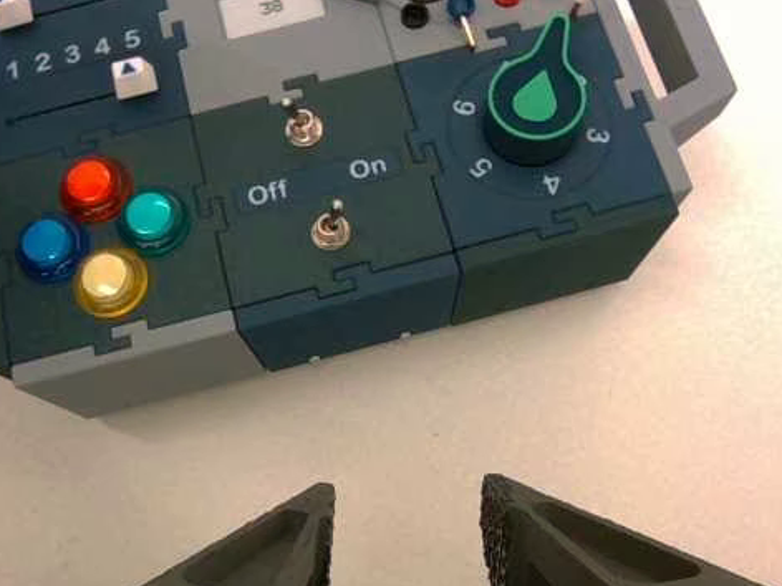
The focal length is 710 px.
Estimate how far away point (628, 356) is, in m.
0.379
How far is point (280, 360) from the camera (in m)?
0.356
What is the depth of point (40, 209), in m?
0.322
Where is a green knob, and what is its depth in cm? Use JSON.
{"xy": [535, 103], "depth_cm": 29.8}
